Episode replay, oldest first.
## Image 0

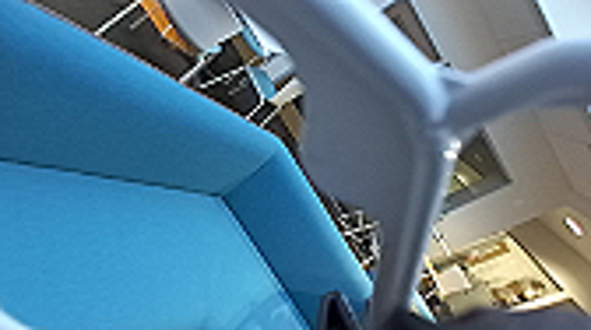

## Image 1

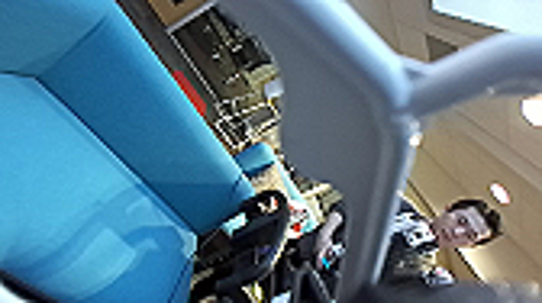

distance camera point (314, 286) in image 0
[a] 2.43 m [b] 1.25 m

b

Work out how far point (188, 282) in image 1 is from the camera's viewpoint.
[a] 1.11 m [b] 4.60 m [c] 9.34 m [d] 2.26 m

a

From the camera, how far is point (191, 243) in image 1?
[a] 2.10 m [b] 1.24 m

b

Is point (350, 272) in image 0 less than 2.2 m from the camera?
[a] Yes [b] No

a

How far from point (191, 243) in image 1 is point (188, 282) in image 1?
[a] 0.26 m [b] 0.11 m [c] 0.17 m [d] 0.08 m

c

